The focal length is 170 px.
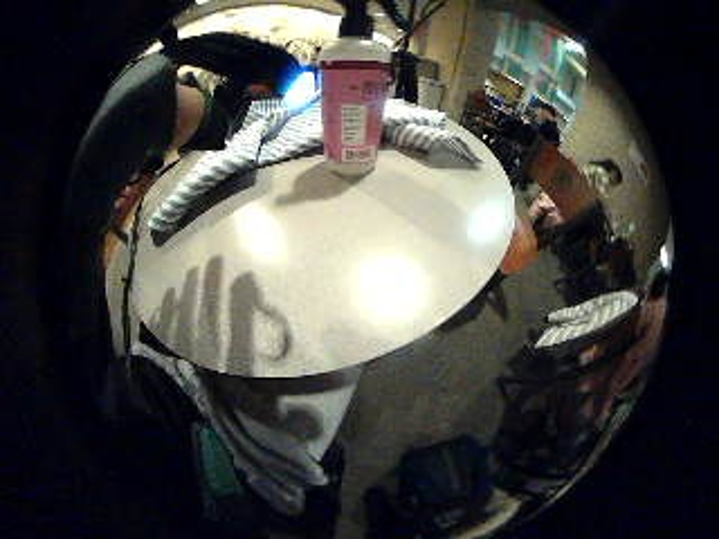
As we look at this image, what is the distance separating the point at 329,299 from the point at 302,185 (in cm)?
10.9

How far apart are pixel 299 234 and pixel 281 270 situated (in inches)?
1.15

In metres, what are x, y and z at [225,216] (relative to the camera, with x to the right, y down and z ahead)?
(-0.121, -0.037, 0.118)

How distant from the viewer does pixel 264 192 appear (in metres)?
0.135

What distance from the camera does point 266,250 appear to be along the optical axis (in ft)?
0.347

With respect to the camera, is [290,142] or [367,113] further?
[290,142]

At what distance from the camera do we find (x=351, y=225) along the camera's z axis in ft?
0.399

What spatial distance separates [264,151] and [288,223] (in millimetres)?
122

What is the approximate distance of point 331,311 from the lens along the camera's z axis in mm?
91

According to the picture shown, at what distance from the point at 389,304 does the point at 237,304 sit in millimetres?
91

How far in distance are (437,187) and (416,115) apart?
4.48 inches

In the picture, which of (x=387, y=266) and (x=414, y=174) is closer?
(x=387, y=266)

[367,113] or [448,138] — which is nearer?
[367,113]

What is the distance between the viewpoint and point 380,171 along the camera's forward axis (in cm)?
15.9

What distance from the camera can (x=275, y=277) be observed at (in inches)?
3.81

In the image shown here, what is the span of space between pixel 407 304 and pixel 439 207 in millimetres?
95

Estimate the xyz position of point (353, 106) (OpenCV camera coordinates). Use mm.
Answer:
(-8, -109, 94)

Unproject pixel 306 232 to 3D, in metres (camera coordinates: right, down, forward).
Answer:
(-0.041, -0.019, 0.116)

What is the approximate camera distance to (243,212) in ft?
0.399

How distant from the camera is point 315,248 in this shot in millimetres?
110

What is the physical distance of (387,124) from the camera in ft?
0.572
